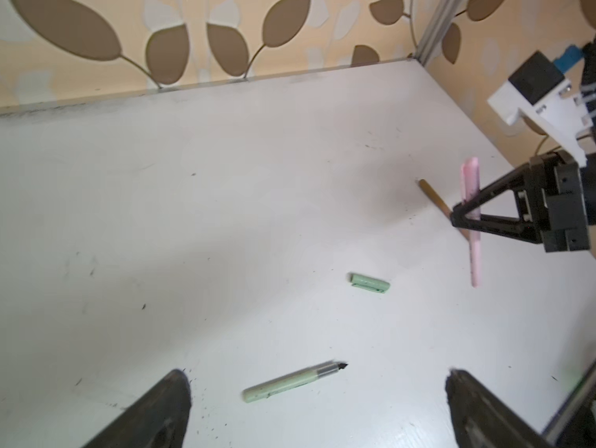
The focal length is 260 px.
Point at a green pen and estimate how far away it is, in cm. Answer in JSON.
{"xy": [306, 376], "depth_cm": 30.6}
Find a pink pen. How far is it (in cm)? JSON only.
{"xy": [471, 171], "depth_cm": 26.7}
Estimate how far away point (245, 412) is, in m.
0.284
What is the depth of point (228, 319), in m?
0.321
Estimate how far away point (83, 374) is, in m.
0.268
